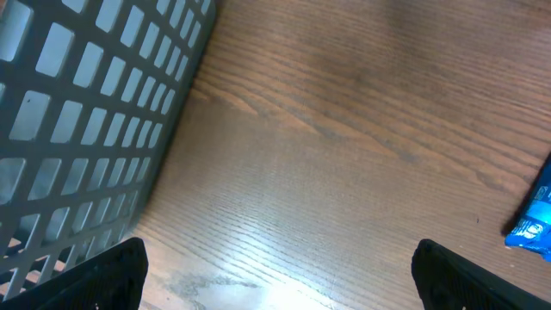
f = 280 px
- Determine if the end effector, advanced 5.4 centimetres along its pointing direction, would still be short of the blue packet.
[A] No [B] Yes
- [B] Yes
- Please report the left/right offset of the blue packet from the gripper.
[A] 24.2 centimetres to the right [B] 24.2 centimetres to the left
- [A] 24.2 centimetres to the right
